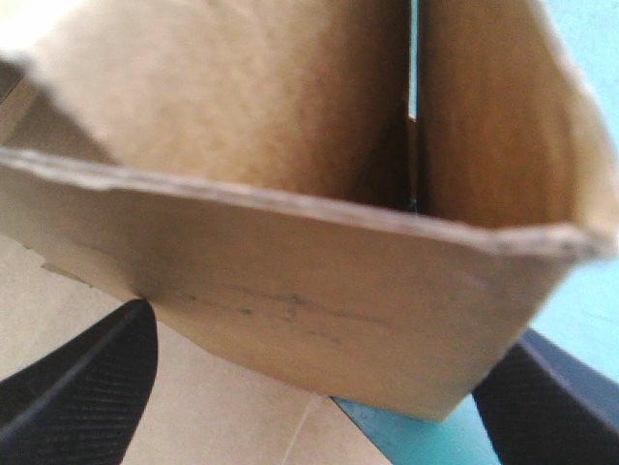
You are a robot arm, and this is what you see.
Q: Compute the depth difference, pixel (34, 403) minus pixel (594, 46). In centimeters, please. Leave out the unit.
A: -18.0
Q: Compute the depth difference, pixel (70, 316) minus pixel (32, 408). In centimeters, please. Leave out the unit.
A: 17.0
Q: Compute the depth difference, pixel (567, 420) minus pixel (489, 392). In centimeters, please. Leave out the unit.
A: -2.9
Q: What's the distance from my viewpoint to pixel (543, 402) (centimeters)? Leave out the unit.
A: 8.8
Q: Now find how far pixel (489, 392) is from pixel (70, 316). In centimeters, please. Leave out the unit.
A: 20.9
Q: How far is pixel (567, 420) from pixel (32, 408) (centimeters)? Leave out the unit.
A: 8.5
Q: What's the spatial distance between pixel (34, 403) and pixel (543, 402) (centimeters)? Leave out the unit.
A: 8.6
